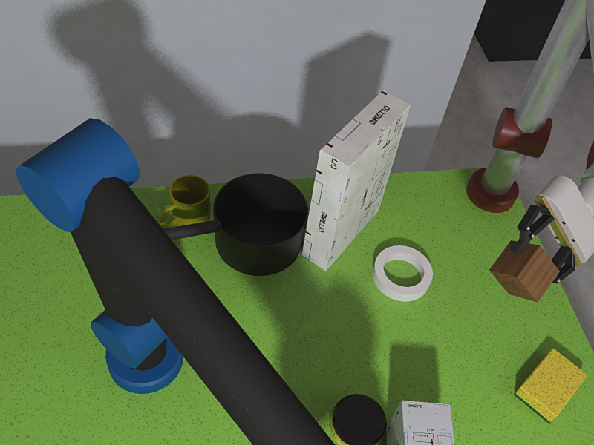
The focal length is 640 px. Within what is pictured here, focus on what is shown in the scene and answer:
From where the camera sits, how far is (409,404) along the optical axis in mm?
925

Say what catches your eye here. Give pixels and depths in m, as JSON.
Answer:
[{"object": "mug", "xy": [188, 194], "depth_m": 1.242}, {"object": "box", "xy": [353, 178], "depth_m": 1.014}, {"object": "can", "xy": [358, 421], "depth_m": 0.985}, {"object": "pot", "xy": [255, 222], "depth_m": 1.242}]

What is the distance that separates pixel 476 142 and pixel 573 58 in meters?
1.631

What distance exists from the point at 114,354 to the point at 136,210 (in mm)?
327

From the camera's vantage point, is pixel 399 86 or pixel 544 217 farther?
pixel 399 86

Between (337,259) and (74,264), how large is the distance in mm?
479

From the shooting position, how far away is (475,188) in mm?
1308

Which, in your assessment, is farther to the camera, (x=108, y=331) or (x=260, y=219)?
(x=260, y=219)

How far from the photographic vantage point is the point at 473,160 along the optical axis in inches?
101.61

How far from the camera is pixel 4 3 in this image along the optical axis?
4.215 ft

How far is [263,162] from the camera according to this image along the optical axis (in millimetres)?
1778

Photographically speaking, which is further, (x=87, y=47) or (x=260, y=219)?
(x=87, y=47)

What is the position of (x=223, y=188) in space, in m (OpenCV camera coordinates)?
(-0.133, -0.063, 1.170)

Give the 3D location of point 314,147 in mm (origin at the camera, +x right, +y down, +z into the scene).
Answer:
(48, -205, 1763)

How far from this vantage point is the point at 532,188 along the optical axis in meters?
2.517

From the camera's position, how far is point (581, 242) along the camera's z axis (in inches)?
36.97

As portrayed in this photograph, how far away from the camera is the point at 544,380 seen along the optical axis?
1060mm

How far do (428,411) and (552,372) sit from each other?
11.07 inches
